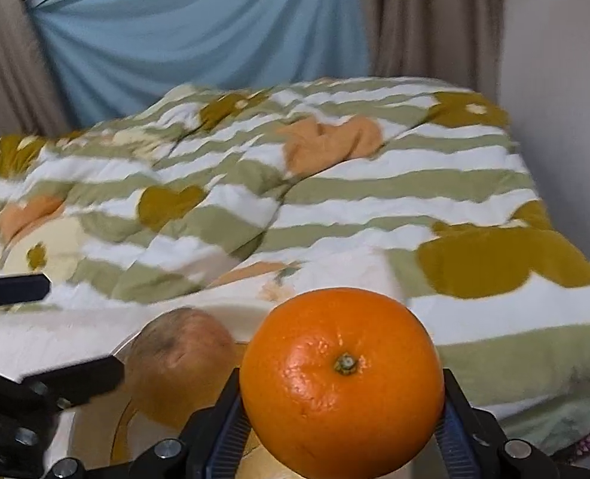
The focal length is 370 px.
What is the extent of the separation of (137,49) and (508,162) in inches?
54.33

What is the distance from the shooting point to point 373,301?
0.10m

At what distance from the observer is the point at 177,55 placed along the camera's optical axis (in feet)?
4.19

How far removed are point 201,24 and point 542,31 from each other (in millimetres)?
1133

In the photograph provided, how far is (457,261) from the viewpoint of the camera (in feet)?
1.30

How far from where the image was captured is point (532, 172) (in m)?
0.85

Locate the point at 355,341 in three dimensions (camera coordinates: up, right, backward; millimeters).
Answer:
(-25, 15, -87)

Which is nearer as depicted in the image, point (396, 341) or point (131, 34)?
point (396, 341)

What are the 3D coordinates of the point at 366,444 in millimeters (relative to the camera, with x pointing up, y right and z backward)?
(-48, 16, -76)

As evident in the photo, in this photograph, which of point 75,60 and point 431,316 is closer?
point 431,316

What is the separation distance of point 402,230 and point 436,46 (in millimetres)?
932

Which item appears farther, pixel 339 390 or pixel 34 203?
pixel 34 203

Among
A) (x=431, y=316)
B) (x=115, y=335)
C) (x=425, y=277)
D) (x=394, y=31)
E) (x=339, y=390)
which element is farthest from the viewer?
(x=394, y=31)

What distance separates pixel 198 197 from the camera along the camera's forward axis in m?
0.70

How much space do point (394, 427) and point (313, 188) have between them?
636 mm

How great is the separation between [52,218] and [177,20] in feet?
2.89

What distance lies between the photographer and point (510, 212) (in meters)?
0.51

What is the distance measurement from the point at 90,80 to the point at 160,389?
1.62 metres

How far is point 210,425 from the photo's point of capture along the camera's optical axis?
0.263ft

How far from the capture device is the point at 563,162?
672 mm

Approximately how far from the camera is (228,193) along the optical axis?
2.051ft

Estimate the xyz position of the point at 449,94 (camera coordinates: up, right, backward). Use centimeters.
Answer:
(40.6, 40.0, -87.7)

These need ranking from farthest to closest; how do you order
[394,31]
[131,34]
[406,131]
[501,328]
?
1. [131,34]
2. [394,31]
3. [406,131]
4. [501,328]
